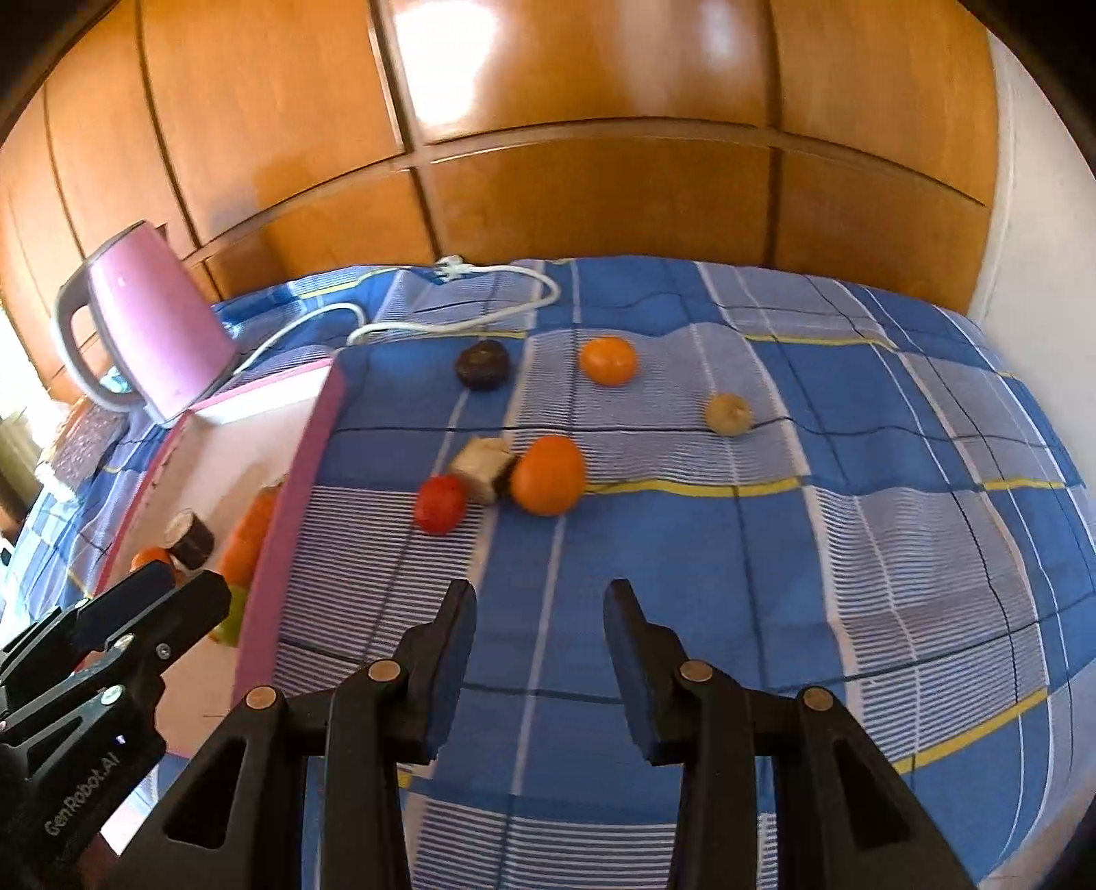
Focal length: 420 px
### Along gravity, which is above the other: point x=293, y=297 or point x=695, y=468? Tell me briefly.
Point x=293, y=297 is higher.

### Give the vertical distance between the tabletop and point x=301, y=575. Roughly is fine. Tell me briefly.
It's 0 mm up.

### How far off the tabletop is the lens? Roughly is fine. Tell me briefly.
It's 167 mm up.

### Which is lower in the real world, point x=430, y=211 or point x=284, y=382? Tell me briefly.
Point x=284, y=382 is lower.

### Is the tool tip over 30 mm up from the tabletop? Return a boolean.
true

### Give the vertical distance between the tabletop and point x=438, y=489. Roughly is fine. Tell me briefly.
Its height is 19 mm.

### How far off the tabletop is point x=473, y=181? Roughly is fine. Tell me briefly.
It's 118 mm up.

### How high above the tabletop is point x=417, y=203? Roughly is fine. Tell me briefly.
It's 106 mm up.

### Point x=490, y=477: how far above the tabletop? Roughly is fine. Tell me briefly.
Its height is 21 mm.

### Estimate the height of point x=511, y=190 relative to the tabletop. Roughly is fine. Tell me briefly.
Its height is 100 mm.

